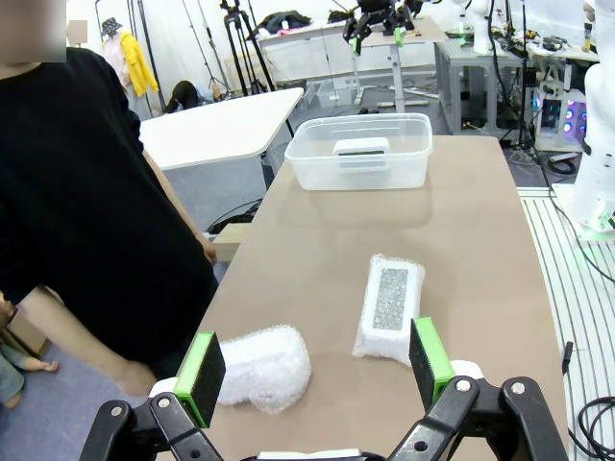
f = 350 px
Which object, point x=510, y=50 or the speckled label at x=391, y=305, has more distance to the camera?

Point x=510, y=50 is more distant.

For this photo, is point x=415, y=212 or point x=181, y=85 closer to the camera?

Point x=415, y=212 is closest.

Is point x=37, y=194 located more distant from the camera compared to point x=138, y=92? Yes or no?

No

Along the viewing direction, how far away is point x=167, y=424 (centimeters)?

Roughly 8.6 centimeters from the viewpoint.

So how far away from us is point x=284, y=259 in this picture (centimeters)?

The camera is 67.4 centimeters from point x=284, y=259.

What distance separates point x=510, y=50 from the speckled label at x=391, y=305 (centimeters)?

I'd say 234.2 centimeters.

